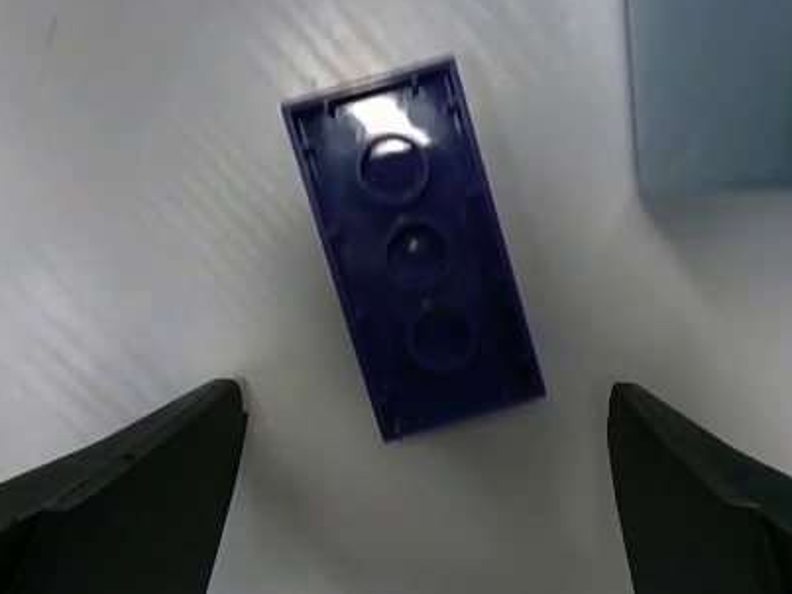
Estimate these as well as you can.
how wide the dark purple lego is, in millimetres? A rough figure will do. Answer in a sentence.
The real-world width of the dark purple lego is close to 31 millimetres.
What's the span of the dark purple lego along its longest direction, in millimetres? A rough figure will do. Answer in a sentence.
The longest measurement of the dark purple lego is around 64 millimetres.
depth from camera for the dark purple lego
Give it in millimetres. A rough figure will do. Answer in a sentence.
Relative to the camera, the dark purple lego sits at a depth of 139 millimetres.
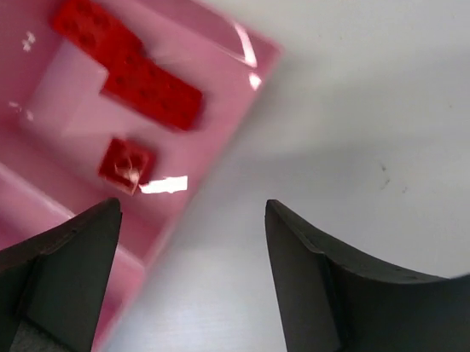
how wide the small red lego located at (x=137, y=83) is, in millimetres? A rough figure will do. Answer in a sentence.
The real-world width of the small red lego located at (x=137, y=83) is close to 34 millimetres.
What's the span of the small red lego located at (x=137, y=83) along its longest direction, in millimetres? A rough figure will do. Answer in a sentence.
The longest measurement of the small red lego located at (x=137, y=83) is around 66 millimetres.
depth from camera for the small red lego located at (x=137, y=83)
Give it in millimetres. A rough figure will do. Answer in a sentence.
Relative to the camera, the small red lego located at (x=137, y=83) sits at a depth of 229 millimetres.
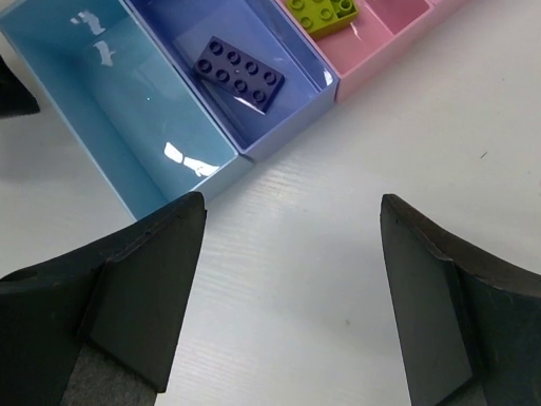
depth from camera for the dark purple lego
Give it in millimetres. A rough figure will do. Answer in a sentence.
Relative to the camera, the dark purple lego sits at a depth of 314 millimetres.
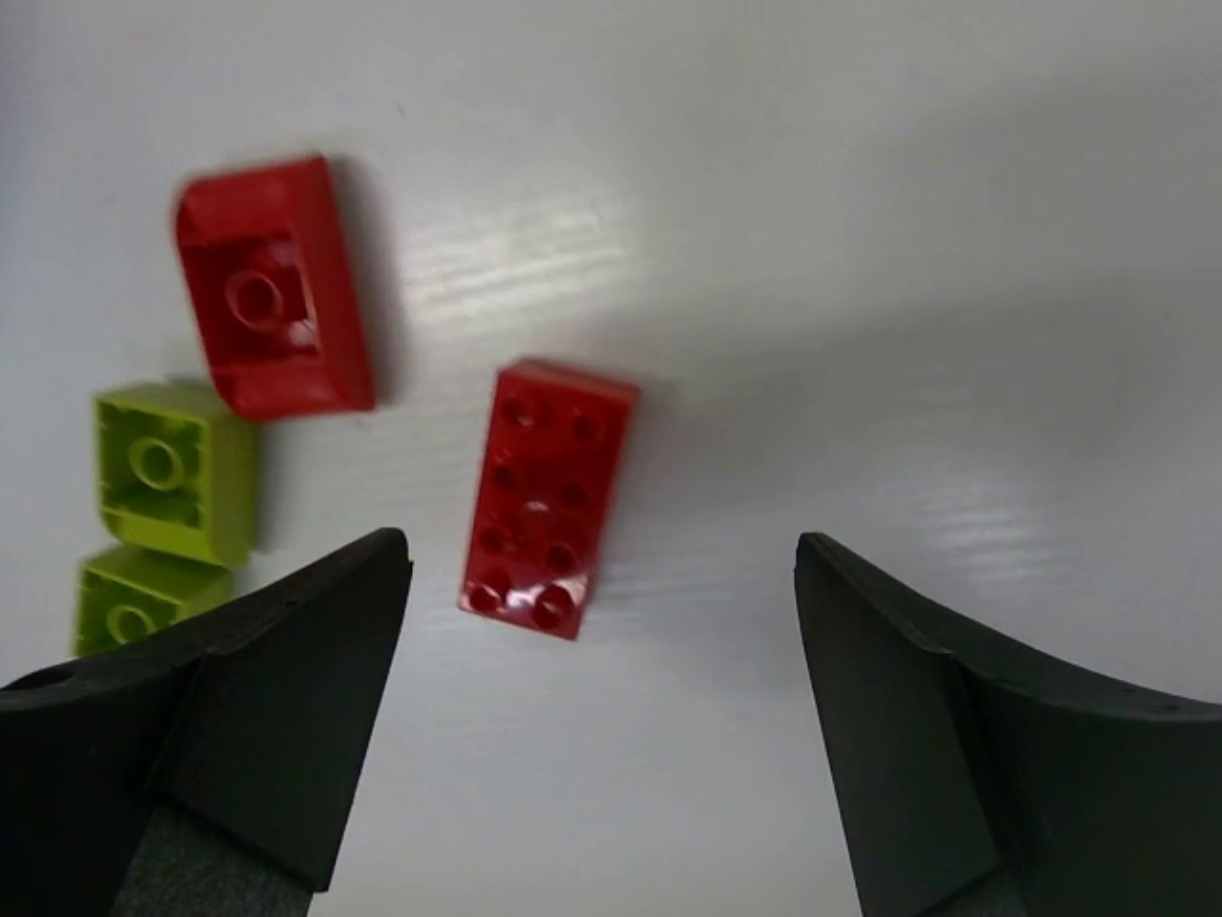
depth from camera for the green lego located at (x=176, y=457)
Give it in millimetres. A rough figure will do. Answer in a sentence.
Relative to the camera, the green lego located at (x=176, y=457) sits at a depth of 187 millimetres.
